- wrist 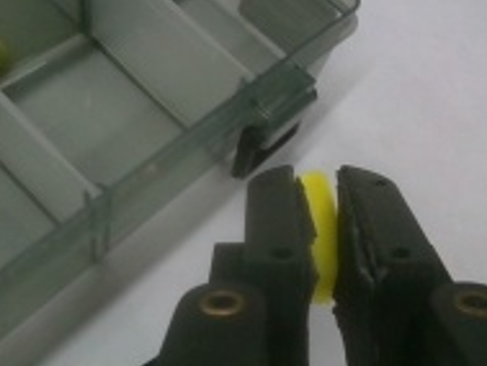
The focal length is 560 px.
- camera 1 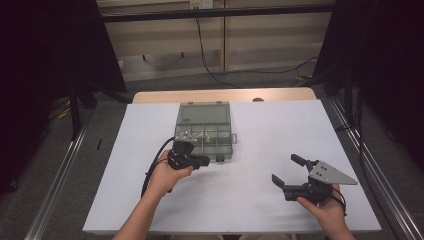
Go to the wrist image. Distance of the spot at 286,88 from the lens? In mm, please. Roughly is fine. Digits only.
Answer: 151
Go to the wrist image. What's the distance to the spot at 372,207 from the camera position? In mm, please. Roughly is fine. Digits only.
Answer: 86
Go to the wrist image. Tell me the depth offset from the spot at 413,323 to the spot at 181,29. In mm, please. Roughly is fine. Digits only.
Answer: 72
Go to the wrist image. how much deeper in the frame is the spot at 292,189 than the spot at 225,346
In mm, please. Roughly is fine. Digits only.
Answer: 30
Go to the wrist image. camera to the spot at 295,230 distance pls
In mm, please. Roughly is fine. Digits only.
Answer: 80
